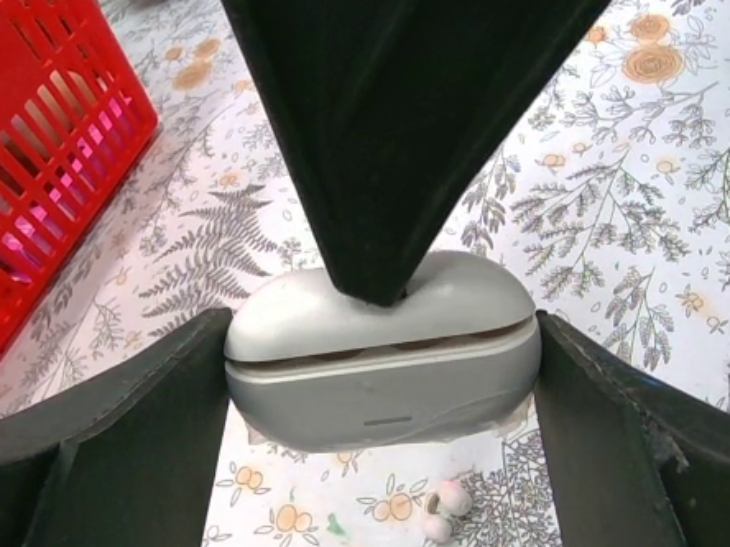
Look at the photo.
The point at x=388, y=135 lies at roughly 10.3 centimetres from the camera.
The estimated depth of the point at x=454, y=30 from the camera is 9.4 centimetres.
The point at x=656, y=109 appears at a camera distance of 41.0 centimetres.
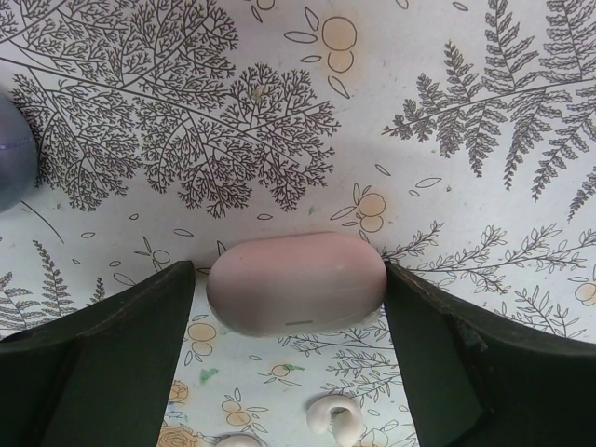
The point at x=279, y=333 lies at roughly 13.6 centimetres from the camera.
The estimated depth of the point at x=589, y=289 from the camera is 15.6 centimetres.
The point at x=334, y=244 appears at a camera distance of 13.3 centimetres.
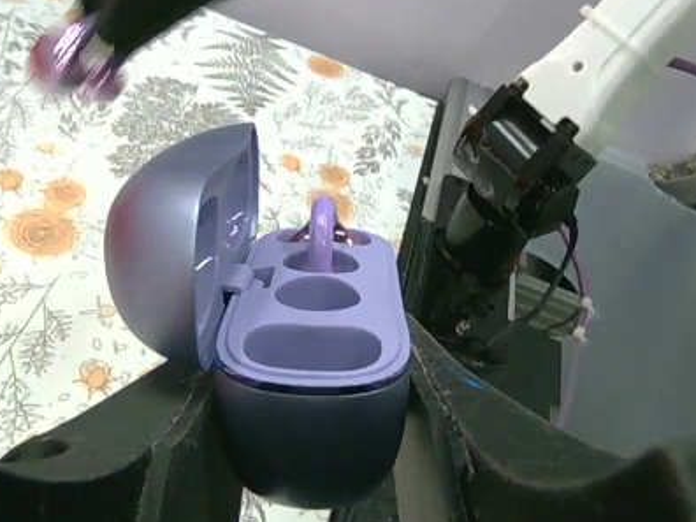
The point at x=626, y=278 lies at roughly 62.6 centimetres from the camera.
The estimated depth of the point at x=122, y=443 from the camera is 7.6 centimetres.
The point at x=166, y=422 appears at a camera distance of 8.5 centimetres.
